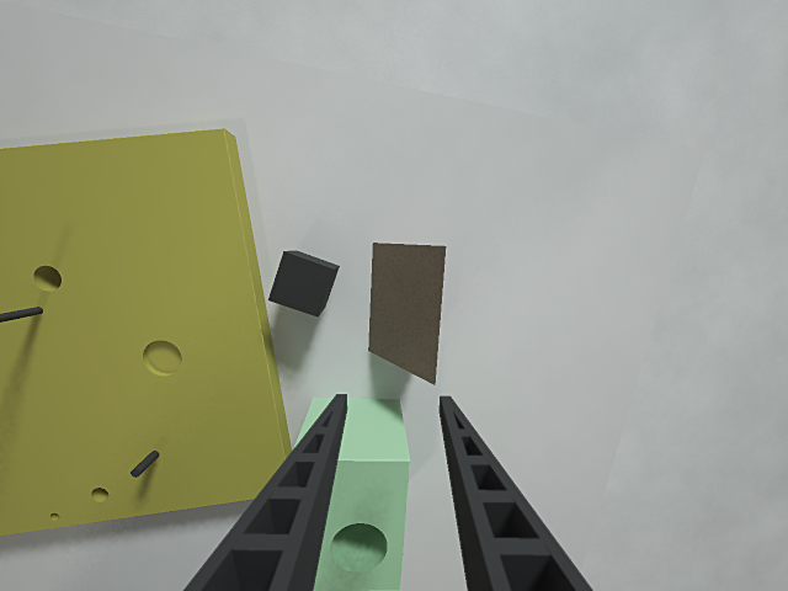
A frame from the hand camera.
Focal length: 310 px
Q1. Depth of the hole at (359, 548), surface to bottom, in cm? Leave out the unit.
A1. 2.2

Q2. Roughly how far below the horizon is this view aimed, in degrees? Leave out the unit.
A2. 80

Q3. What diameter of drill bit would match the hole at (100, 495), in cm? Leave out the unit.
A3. 1.0

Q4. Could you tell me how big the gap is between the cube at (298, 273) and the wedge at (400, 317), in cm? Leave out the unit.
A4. 1.9

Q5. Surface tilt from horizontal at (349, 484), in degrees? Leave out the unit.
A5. 0

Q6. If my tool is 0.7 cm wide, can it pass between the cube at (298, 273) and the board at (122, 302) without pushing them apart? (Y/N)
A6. Y

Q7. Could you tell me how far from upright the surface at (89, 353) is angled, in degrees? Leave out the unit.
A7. 90

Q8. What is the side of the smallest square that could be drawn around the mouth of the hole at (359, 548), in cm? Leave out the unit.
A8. 2.8

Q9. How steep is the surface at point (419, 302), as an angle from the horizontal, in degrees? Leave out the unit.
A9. 55

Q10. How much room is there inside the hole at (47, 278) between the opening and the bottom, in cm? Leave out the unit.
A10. 1.0

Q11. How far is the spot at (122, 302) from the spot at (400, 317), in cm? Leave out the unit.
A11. 15.2

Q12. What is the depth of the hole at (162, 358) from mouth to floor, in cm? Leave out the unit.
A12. 0.3

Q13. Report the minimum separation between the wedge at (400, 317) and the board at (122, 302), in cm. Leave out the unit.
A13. 5.8

